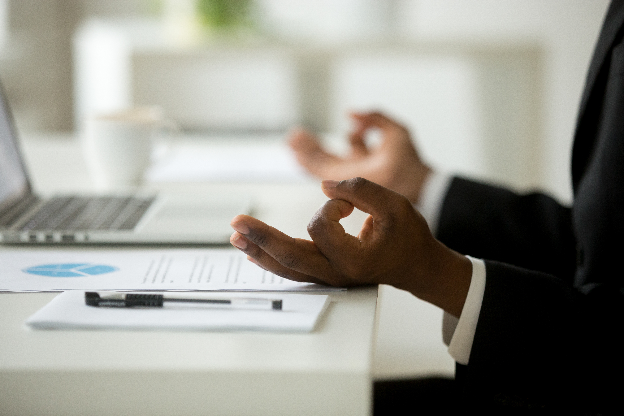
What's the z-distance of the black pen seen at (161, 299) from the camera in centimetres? 60.0 cm
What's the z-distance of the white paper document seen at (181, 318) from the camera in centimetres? 58.2 cm
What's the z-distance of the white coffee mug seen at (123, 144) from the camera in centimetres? 99.3 cm
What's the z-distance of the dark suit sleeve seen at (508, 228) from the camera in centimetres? 98.9 cm
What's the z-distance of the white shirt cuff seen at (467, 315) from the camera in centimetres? 67.5 cm
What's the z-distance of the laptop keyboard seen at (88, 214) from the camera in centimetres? 82.3 cm
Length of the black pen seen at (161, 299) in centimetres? 13.3 cm
